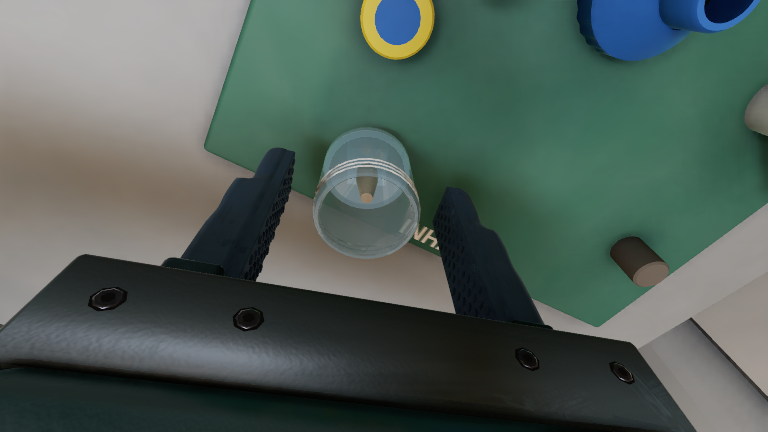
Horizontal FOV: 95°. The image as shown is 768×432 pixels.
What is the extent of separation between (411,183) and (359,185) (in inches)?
1.14

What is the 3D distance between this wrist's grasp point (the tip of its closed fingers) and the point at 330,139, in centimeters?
4.3

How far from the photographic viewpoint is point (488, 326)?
70 mm

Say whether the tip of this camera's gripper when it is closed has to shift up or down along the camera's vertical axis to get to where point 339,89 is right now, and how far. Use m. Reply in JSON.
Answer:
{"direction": "up", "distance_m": 0.048}

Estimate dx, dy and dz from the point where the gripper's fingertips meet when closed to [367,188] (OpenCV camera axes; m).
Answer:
(0.000, 0.000, -0.002)

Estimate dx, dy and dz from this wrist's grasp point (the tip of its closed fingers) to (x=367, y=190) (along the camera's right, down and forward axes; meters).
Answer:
(0.000, 0.001, -0.003)

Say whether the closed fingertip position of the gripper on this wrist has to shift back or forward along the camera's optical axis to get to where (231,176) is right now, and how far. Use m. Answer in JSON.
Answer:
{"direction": "forward", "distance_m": 0.044}

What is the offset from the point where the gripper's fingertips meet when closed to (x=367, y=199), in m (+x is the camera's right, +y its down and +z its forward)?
(0.000, 0.005, -0.003)

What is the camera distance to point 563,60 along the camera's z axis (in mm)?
161

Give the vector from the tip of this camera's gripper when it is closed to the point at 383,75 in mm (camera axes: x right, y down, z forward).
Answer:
(6, -53, 10)

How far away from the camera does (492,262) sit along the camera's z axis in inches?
4.37

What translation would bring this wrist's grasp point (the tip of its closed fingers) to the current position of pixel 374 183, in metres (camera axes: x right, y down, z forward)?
(0.002, -0.003, 0.004)

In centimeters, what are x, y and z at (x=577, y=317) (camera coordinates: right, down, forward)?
(14.4, 7.6, 26.2)

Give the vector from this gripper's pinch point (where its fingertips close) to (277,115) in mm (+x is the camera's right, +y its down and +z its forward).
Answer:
(-45, -37, 18)

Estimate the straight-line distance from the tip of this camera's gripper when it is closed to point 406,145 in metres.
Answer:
0.042

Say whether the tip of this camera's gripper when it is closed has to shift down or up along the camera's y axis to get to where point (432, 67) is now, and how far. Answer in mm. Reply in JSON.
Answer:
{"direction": "up", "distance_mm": 56}

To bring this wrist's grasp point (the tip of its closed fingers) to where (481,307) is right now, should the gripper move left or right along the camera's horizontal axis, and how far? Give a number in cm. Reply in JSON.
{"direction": "right", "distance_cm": 3.5}

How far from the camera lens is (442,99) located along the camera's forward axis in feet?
0.554
